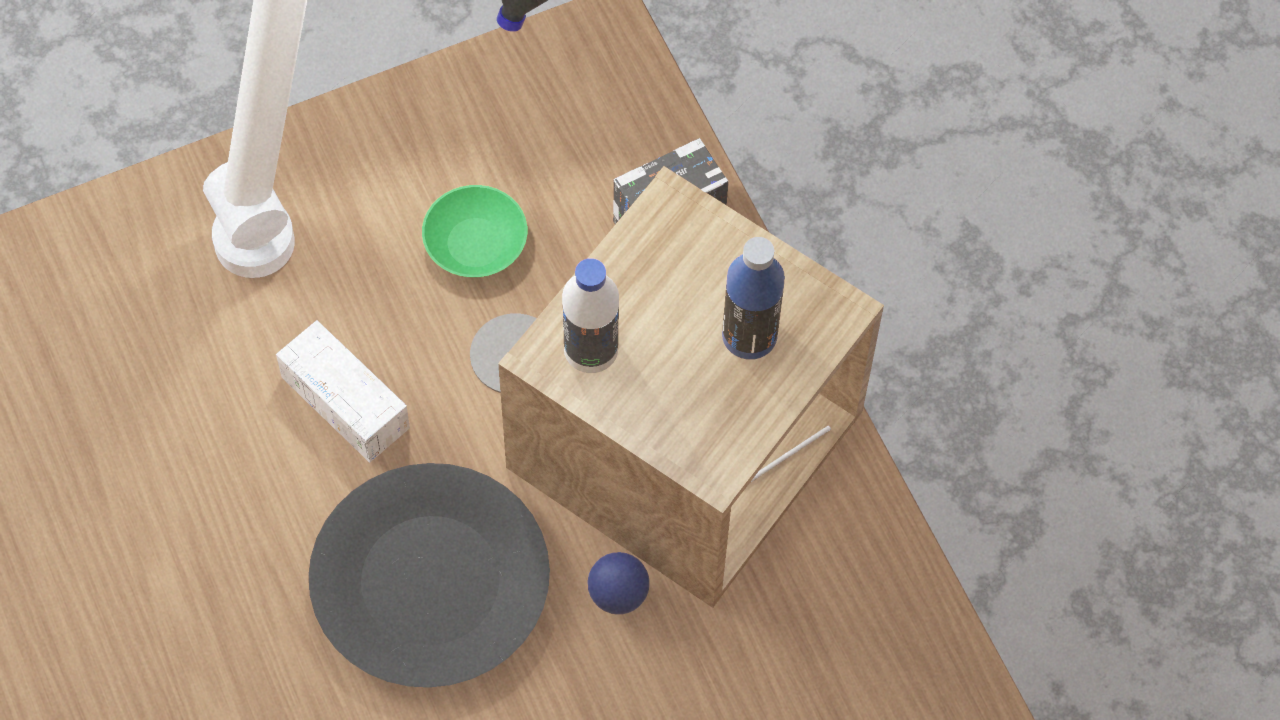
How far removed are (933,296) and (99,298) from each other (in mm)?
1406

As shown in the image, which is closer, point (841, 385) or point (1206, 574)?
point (841, 385)

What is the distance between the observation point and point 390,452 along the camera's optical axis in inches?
119.20

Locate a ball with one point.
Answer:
[618,583]

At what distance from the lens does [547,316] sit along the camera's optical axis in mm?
2812

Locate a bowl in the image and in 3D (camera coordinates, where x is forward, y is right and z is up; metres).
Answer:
(474,231), at (3.149, -0.191, 0.148)

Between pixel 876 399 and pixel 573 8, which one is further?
pixel 876 399

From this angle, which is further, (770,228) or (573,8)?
(770,228)

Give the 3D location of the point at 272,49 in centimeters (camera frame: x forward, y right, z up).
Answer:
(278.8, -37.6, 31.7)

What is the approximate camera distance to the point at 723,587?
294.4cm

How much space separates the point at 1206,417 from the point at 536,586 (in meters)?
1.39

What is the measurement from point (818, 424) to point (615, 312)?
0.42 m

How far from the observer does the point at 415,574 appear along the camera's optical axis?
9.708 feet

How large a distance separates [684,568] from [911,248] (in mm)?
1281

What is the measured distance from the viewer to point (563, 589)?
295.8 cm

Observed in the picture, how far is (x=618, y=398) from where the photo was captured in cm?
277.2

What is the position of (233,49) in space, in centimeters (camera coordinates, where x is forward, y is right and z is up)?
(421.7, -62.9, 48.0)

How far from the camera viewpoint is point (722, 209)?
287.1cm

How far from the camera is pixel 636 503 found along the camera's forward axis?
9.348 feet
